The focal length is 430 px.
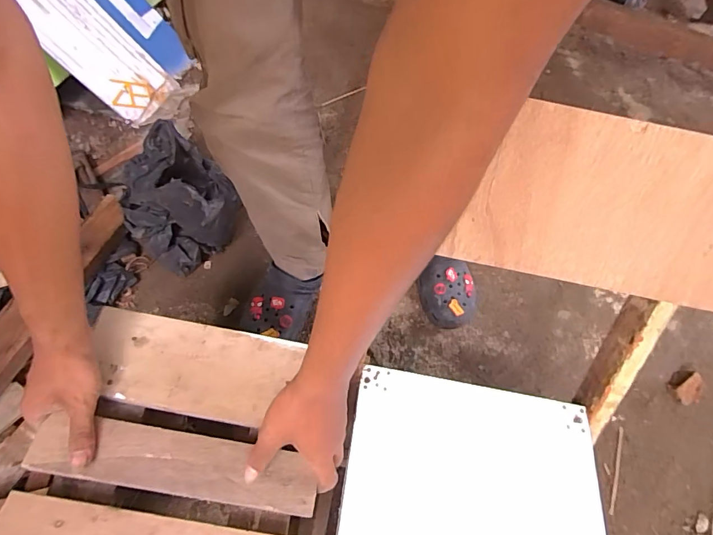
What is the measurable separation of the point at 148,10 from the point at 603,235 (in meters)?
1.139

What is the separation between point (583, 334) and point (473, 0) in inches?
33.22

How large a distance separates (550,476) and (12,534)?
0.555 meters

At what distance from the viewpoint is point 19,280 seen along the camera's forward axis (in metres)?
0.341

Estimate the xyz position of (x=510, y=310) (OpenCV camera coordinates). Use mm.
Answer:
(301, 86, 871)

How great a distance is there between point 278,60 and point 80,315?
32.1cm

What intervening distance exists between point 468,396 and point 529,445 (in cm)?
9.1

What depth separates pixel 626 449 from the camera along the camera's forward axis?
2.476ft

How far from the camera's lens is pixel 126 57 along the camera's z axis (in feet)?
3.302

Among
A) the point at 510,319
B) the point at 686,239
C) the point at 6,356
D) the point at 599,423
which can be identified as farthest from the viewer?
the point at 510,319

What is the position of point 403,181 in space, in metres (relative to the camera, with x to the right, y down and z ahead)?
(0.022, -0.041, 0.215)

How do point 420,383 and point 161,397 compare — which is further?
point 420,383

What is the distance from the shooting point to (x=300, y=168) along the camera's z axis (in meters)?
0.577

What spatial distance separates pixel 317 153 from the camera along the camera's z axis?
1.935 feet

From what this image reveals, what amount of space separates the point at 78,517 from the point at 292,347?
0.256 metres

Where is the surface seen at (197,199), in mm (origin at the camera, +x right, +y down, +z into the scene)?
(-273, -115, 733)

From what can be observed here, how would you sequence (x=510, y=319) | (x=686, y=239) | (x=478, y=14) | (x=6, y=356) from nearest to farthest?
1. (x=478, y=14)
2. (x=686, y=239)
3. (x=6, y=356)
4. (x=510, y=319)

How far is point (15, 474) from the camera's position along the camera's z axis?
22.69 inches

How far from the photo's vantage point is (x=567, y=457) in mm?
531

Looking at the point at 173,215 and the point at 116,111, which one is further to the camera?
the point at 116,111

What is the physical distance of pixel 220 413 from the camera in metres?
0.445

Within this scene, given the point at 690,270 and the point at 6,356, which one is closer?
the point at 690,270

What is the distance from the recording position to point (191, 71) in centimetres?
109.4
